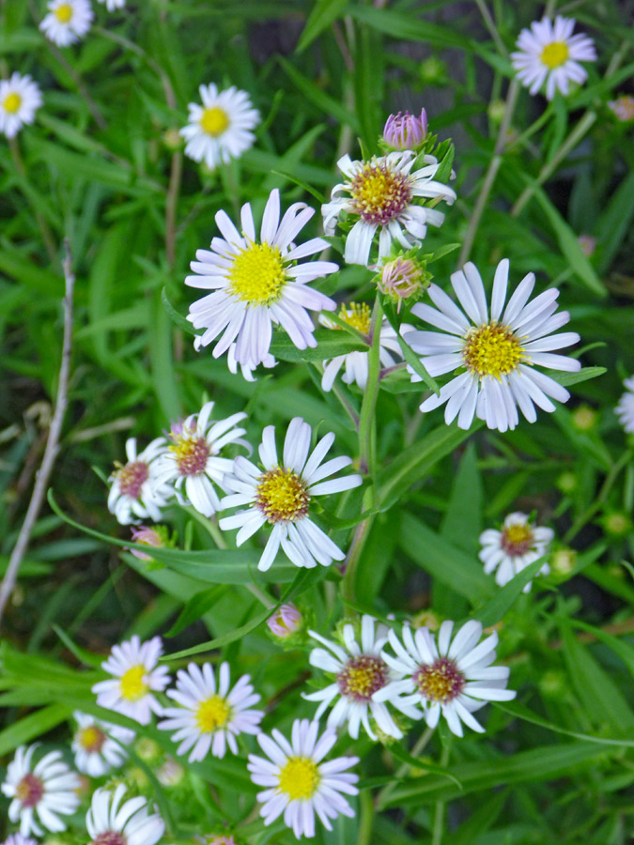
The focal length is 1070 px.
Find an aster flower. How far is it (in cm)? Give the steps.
Pixel: (258, 283)
Endpoints: (219, 356), (294, 204)
Span in the image = sqrt((294 - 219)^2 + (356 - 204)^2) = 169 px
Physical span ≈ 3.0 cm
Distance from the camera = focal length * physical span / span in the image = 1070 * 3.0 / 169 = 19.0 cm
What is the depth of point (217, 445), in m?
0.232
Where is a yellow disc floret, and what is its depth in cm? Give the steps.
Pixel: (379, 192)
Endpoints: (374, 160), (384, 224)
Span in the image = sqrt((384 - 374)^2 + (224 - 160)^2) = 65 px
Physical span ≈ 1.1 cm
Distance from the camera = focal length * physical span / span in the image = 1070 * 1.1 / 65 = 18.1 cm
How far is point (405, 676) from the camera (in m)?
0.229
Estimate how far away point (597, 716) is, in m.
0.273
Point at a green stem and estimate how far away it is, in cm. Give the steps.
Pixel: (366, 453)
Endpoints: (352, 600), (378, 296)
Span in the image = sqrt((378 - 352)^2 + (600 - 296)^2) = 305 px
Physical span ≈ 5.9 cm
Distance from the camera = focal length * physical span / span in the image = 1070 * 5.9 / 305 = 20.7 cm
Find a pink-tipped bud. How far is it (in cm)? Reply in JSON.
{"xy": [402, 279], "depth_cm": 17.7}
